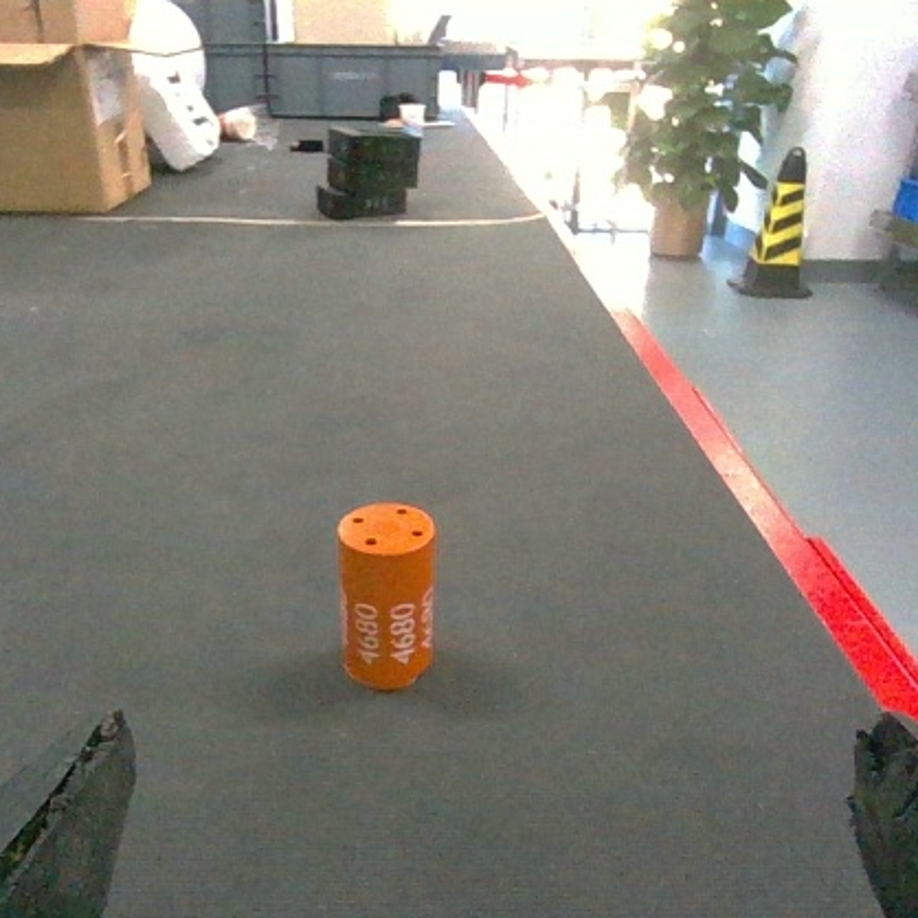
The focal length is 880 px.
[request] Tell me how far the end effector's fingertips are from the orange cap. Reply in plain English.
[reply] 29.6 cm away.
